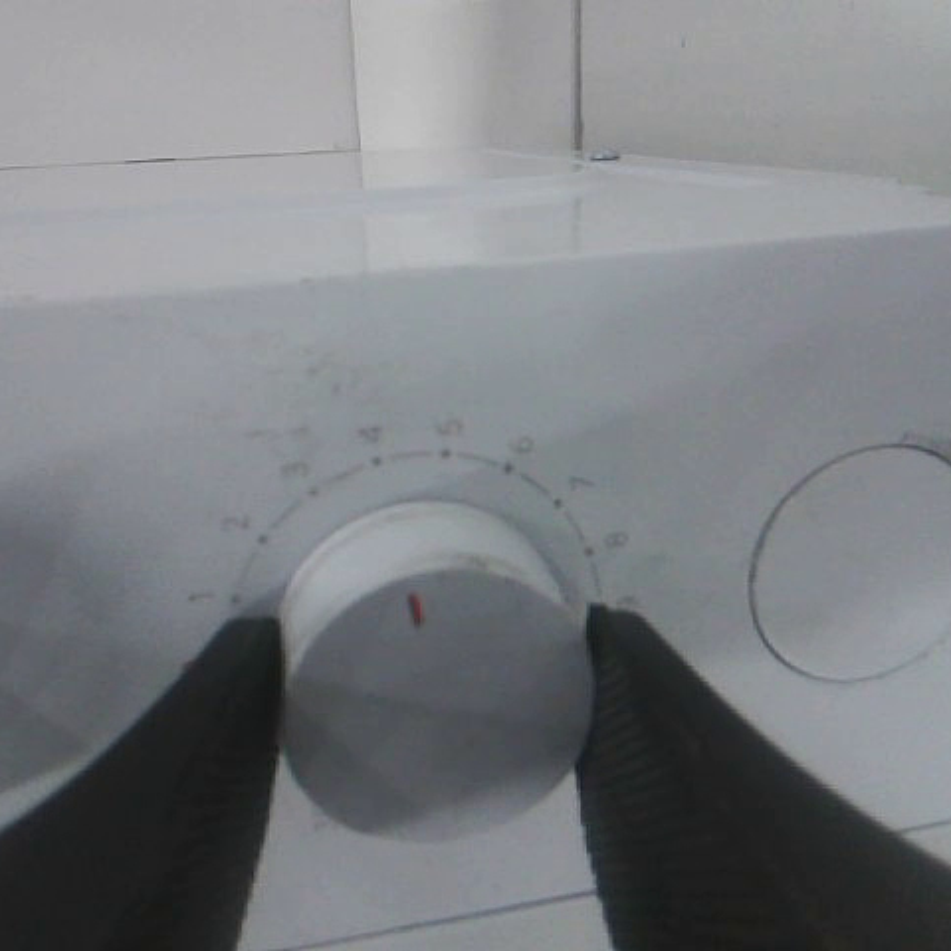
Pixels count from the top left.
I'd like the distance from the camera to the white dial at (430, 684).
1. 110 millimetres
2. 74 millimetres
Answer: 1
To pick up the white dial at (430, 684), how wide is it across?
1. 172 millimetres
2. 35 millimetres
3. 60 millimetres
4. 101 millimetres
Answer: 2
